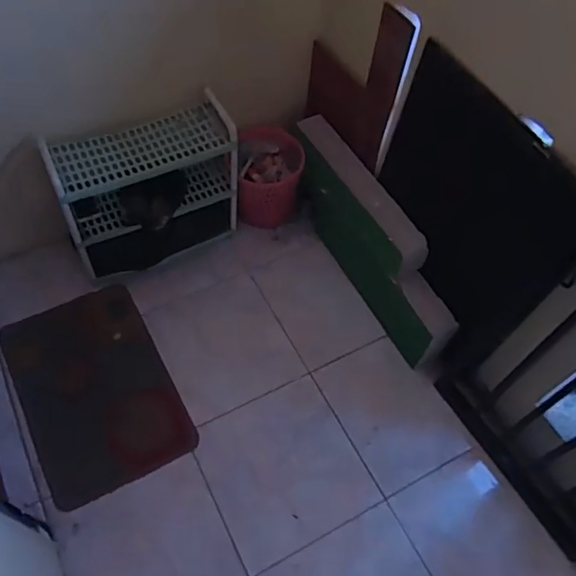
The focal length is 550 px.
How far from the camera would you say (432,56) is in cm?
137.7

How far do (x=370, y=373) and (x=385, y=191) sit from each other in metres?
0.56

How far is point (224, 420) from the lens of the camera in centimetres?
158.4

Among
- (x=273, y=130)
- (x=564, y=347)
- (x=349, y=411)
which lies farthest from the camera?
(x=273, y=130)

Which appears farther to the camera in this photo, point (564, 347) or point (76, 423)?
point (76, 423)

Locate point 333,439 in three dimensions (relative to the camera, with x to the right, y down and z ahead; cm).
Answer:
(12.7, 42.5, 155.7)

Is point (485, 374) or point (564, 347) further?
point (485, 374)

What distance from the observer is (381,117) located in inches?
63.86

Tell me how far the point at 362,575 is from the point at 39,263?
51.57 inches

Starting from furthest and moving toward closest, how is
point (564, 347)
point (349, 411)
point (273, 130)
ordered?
point (273, 130), point (349, 411), point (564, 347)

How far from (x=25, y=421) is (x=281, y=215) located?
1021 mm

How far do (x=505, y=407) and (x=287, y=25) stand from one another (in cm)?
133.9

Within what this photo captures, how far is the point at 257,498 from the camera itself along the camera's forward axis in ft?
4.82

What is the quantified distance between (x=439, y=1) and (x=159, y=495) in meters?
1.43

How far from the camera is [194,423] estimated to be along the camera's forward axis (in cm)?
157.4

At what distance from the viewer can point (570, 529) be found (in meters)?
1.47

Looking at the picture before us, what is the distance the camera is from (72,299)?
172.5 centimetres

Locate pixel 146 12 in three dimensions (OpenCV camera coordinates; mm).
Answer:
(-404, -783, 1547)

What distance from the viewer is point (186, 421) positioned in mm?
1576

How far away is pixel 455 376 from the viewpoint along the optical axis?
1602mm

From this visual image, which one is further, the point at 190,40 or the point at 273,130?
the point at 273,130

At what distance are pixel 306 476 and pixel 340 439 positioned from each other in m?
0.14

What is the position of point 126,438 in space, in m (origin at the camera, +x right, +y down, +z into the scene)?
(-0.456, 0.424, 1.545)
